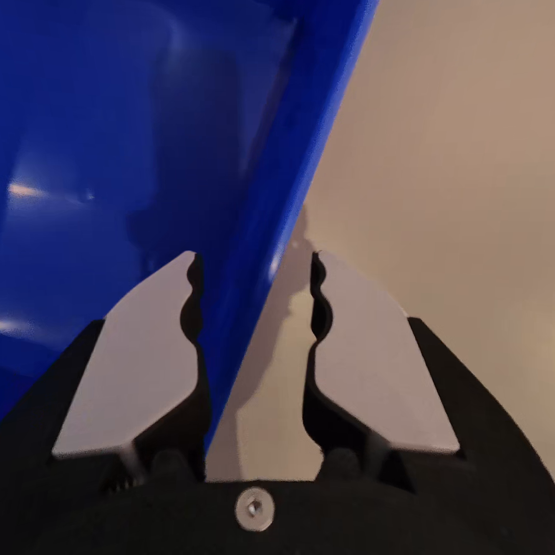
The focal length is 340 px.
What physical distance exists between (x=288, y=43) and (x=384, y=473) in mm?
208

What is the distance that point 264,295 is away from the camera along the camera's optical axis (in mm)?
119

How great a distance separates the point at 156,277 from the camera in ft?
0.36

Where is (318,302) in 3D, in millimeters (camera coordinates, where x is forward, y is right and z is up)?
(103, 12, -8)

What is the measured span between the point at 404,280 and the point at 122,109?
202mm

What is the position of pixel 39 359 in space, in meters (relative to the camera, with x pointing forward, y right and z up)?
(0.216, -0.159, -0.055)

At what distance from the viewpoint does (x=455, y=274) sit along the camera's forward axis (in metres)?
0.23

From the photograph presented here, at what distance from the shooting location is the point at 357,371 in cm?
7.9

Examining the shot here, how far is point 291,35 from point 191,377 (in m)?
0.19

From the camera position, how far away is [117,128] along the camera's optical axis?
0.19 meters

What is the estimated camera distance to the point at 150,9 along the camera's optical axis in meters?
0.18

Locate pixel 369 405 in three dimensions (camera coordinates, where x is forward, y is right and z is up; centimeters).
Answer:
(7.1, 1.9, -2.7)

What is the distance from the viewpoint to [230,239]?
21.0cm

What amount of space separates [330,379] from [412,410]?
17mm

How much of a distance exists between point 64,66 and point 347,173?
0.17 meters

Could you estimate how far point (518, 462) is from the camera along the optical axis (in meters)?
0.06

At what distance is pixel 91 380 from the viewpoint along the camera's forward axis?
7.4cm
